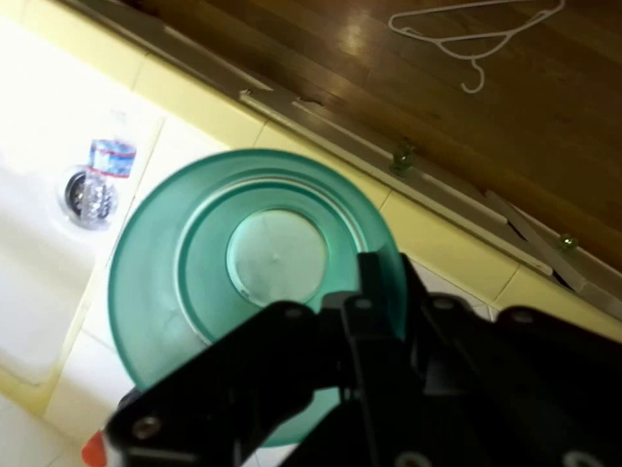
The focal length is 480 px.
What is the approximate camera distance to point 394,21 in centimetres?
129.2

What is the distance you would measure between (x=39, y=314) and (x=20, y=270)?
0.098m

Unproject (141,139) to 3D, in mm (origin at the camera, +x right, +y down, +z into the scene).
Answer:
(-203, -113, 559)

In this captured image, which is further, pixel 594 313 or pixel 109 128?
pixel 109 128

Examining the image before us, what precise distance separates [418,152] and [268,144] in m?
0.925

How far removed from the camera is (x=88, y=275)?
0.776m

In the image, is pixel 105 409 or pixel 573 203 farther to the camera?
pixel 573 203

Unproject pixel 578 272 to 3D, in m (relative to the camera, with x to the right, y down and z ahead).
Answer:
(0.362, 0.053, 0.663)

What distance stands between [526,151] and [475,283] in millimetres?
945

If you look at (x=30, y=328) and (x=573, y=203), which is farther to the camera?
(x=573, y=203)

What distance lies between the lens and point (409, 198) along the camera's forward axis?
1.715 feet

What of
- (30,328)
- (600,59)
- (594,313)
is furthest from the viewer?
(600,59)

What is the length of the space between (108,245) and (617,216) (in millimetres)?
1315

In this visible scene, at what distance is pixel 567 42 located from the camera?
1.230 metres

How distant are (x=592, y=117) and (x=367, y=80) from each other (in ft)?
1.945

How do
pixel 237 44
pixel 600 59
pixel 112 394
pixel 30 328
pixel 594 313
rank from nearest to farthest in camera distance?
pixel 594 313
pixel 112 394
pixel 30 328
pixel 600 59
pixel 237 44

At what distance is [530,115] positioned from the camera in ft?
4.245

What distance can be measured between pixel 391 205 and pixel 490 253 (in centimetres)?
11.3

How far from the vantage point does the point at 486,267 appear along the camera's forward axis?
1.664 ft

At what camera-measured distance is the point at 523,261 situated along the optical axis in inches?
21.38

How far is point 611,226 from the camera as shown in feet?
4.394

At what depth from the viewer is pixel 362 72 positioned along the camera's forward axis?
4.399ft

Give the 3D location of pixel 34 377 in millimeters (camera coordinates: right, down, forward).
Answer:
(-424, 221, 710)
